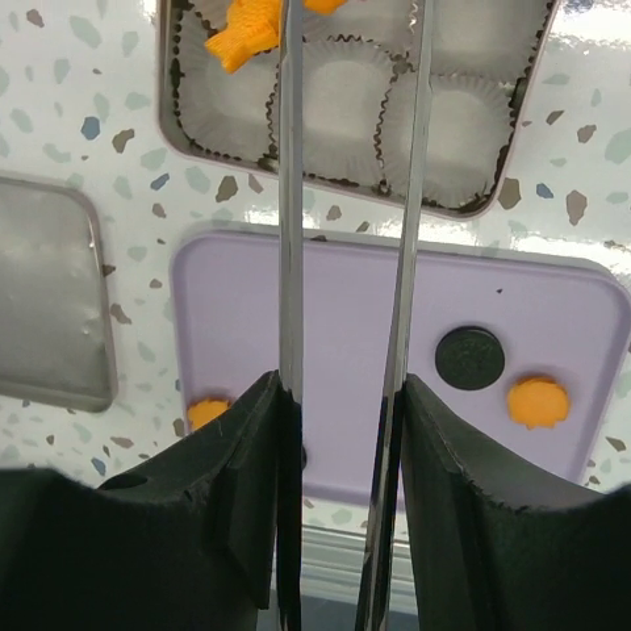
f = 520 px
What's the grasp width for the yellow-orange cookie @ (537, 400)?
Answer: 40mm
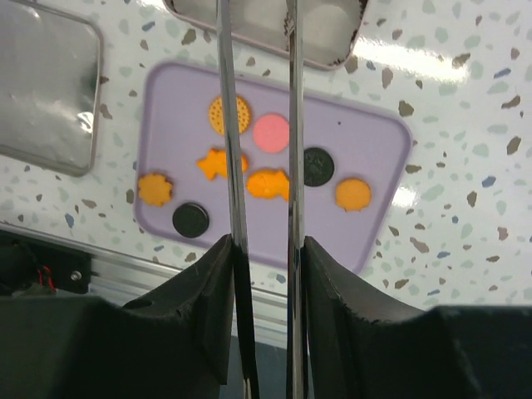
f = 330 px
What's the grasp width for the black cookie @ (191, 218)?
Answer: 45mm
